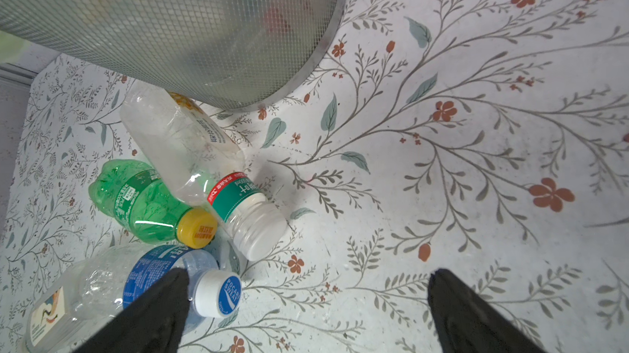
<question>For a narrow frame that holds only half the photo, right or left, which half should go in so the white cap at (217,296) is included?</question>
<answer>Left.</answer>
<question>Would the yellow cap at (197,225) be in the half of this photo touching the neighbouring image if the neighbour went on the right?</question>
<answer>No.</answer>
<question>Compared with the spot now at the image centre, does the green bottle at (129,193) slip out of the picture later or earlier when the camera turns right?</question>
<answer>Earlier.</answer>
